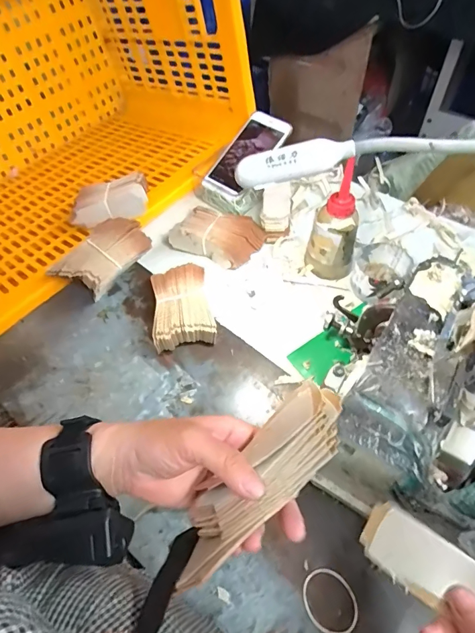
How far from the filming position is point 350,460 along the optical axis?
34.1 centimetres

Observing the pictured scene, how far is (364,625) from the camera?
1.160ft

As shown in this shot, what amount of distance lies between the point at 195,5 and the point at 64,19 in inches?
11.47

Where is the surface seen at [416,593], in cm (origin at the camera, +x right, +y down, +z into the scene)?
(11.1, 17.2, 24.9)

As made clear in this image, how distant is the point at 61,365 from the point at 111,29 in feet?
2.18

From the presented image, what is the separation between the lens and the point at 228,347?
51.2 centimetres

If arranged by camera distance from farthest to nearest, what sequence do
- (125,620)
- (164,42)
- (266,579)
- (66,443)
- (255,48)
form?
(255,48) → (164,42) → (266,579) → (66,443) → (125,620)

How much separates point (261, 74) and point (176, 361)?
1.65m

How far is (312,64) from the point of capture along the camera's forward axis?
1470 mm

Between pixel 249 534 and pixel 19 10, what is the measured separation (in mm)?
872

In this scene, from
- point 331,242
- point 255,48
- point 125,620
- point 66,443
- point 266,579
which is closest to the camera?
point 125,620

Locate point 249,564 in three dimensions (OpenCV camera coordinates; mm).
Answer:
(11, 238, 384)

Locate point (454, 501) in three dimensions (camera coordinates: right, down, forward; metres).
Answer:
(0.164, 0.140, 0.303)

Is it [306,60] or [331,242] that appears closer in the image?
[331,242]

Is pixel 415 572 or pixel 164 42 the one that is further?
pixel 164 42

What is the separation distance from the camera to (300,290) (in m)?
0.56

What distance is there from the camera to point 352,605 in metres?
0.36

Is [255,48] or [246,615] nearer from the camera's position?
[246,615]

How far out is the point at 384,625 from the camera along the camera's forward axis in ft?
1.16

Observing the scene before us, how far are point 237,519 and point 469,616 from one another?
0.14 metres

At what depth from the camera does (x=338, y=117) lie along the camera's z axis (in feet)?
4.94

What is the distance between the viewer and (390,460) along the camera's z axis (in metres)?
0.32
